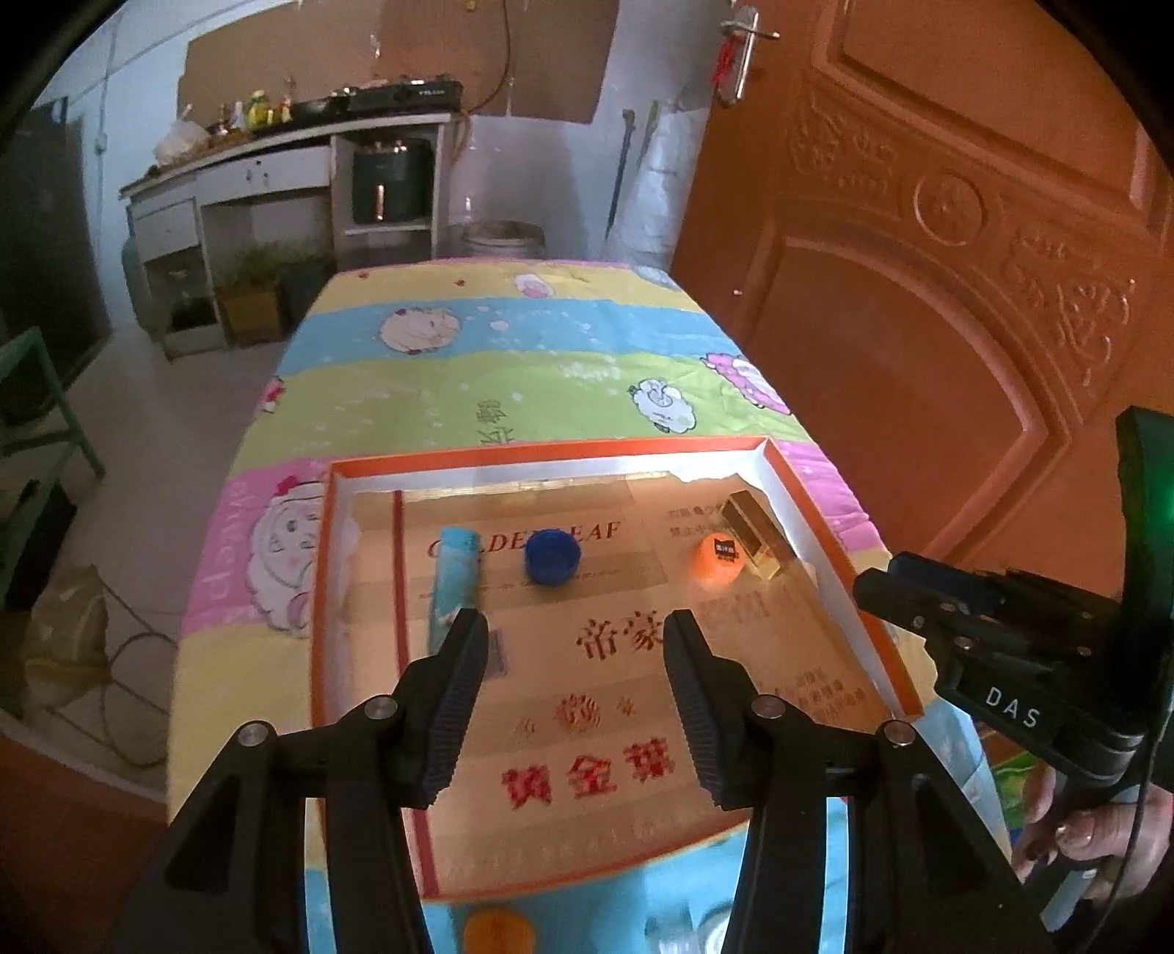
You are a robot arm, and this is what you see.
For the blue bottle cap, is its width over 0.58 inches? Answer in JSON.
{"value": true}
Between the light-blue tube and the gold rectangular block, which is at greater depth? Answer in JSON.
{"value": "gold rectangular block"}
Please report the distance between the lens and the orange round lid. (in inches) Answer in JSON.
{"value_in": 10.0}
